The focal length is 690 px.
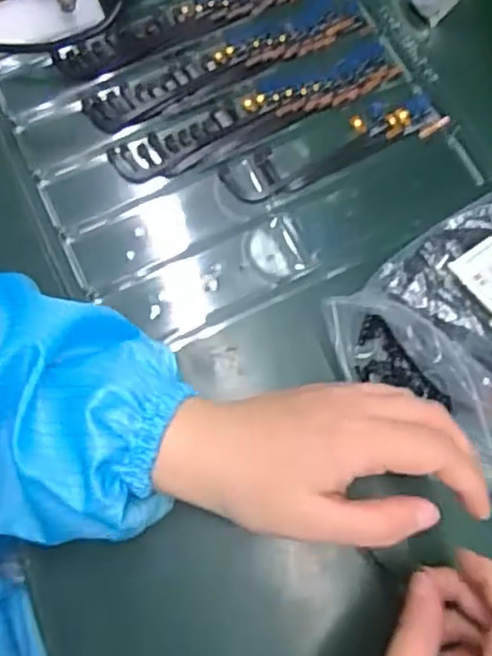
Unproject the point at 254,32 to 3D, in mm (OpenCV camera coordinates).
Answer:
(5, -199, 440)

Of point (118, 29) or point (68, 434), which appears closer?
point (68, 434)

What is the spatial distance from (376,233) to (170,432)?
181 mm

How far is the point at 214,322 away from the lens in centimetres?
40.2

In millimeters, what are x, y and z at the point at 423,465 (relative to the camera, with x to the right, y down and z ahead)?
(71, 53, 299)

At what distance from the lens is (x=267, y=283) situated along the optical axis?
407mm

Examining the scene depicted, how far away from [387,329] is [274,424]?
0.400 ft

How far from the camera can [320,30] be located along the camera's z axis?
45.1cm

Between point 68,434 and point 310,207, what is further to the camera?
point 310,207

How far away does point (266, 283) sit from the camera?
1.336 ft

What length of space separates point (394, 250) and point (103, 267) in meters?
0.17

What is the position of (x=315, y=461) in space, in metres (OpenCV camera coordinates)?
(0.027, 0.052, 0.299)

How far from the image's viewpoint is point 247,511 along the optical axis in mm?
310

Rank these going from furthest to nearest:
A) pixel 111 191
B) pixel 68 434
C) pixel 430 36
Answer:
pixel 430 36 > pixel 111 191 > pixel 68 434

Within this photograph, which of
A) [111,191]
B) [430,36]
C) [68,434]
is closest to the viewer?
[68,434]

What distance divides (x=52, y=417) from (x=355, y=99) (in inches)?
10.79

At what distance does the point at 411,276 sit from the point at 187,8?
0.772ft

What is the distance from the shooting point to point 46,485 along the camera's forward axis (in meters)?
0.31

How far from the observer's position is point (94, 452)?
300mm

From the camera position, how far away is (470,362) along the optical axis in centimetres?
38.8

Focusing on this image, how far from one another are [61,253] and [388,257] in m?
0.19

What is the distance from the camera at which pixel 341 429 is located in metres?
0.30
